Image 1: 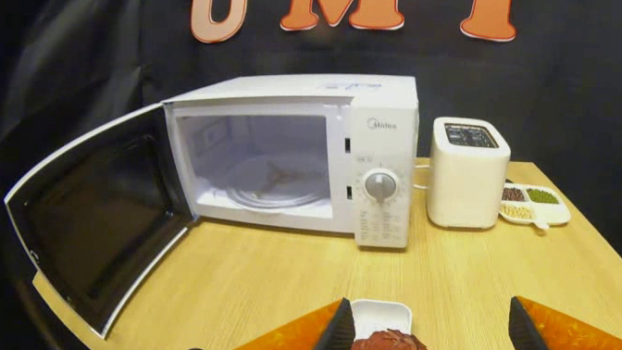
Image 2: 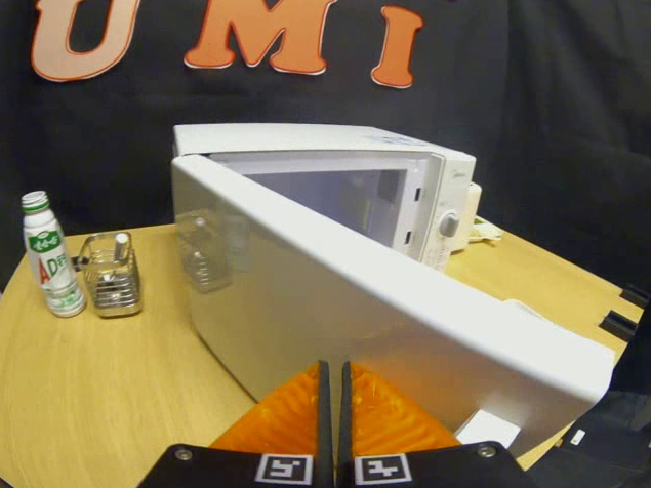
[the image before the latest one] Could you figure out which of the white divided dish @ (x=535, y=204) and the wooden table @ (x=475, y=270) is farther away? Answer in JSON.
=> {"value": "white divided dish"}
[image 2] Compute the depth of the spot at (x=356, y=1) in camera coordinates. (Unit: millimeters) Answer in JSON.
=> {"value_mm": 642}
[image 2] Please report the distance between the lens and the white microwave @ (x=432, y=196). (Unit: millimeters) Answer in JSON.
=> {"value_mm": 459}
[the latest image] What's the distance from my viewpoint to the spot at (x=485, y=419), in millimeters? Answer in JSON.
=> {"value_mm": 99}
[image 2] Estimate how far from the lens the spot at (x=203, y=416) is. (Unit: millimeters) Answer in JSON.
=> {"value_mm": 282}
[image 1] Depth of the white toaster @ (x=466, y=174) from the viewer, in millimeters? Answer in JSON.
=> {"value_mm": 400}
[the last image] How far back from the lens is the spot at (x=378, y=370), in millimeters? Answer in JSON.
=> {"value_mm": 136}
